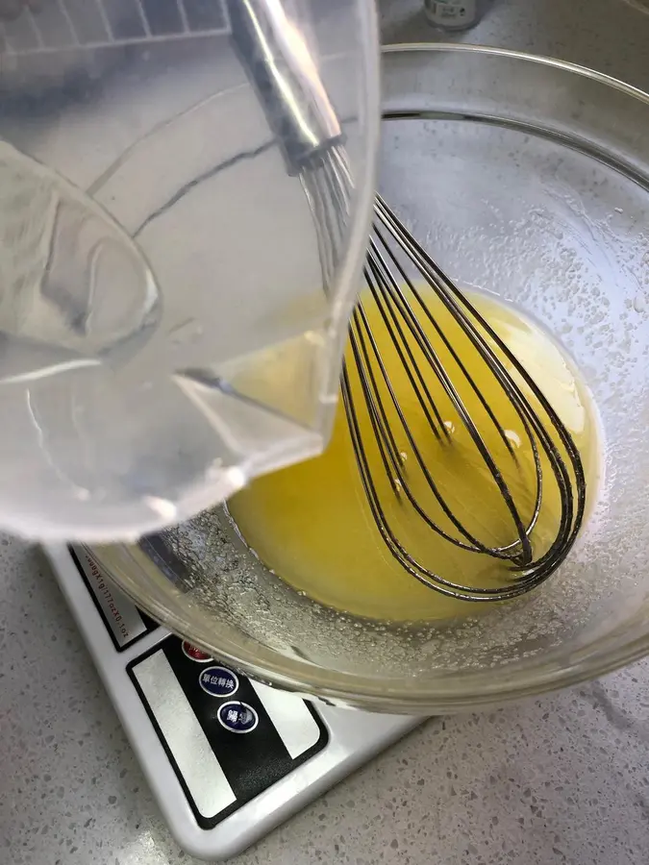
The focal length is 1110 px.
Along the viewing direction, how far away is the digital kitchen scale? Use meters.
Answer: 0.45
